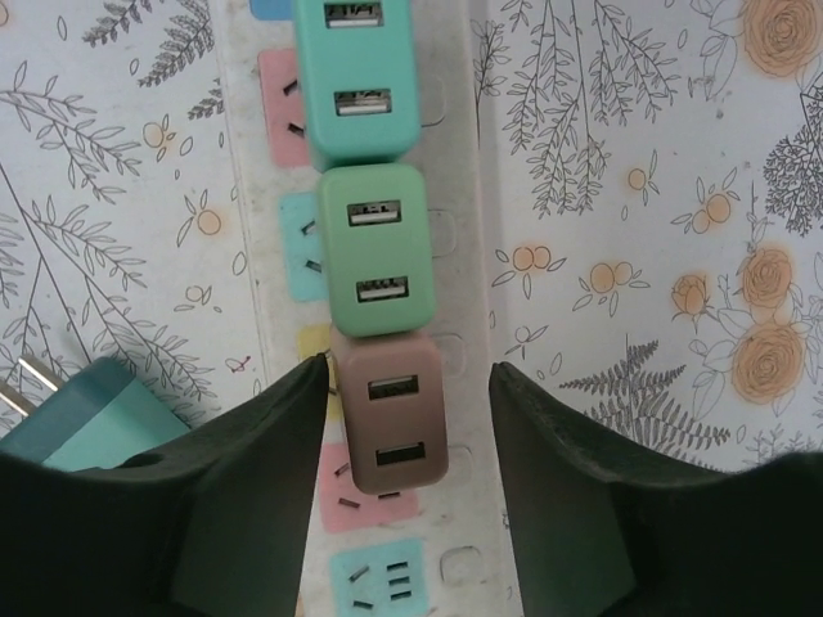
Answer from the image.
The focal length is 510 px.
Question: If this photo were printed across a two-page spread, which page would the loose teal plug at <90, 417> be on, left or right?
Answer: left

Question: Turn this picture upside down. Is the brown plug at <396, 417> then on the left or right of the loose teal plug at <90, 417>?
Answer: left

